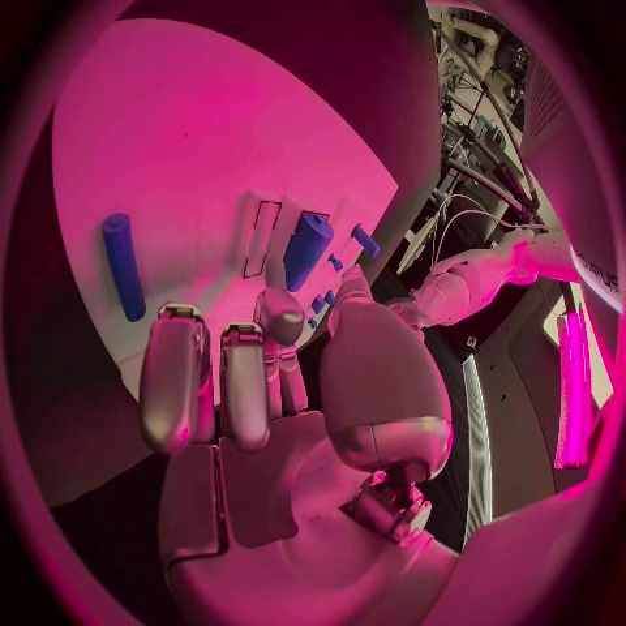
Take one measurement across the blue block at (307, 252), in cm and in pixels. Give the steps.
True span ≈ 2.7 cm
Edges: (288, 244), (318, 258)
Apparent span = sqrt((318 - 288)^2 + (258 - 244)^2) = 33 px
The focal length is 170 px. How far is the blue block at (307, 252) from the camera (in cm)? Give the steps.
Distance from the camera = focal length * true span / apparent span = 170 * 2.7 / 33 = 13.9 cm
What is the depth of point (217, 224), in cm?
10.0
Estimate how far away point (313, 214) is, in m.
0.132
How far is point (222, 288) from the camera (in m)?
0.139
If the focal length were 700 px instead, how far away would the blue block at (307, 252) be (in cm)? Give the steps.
Distance from the camera = focal length * true span / apparent span = 700 * 2.7 / 33 = 57.3 cm
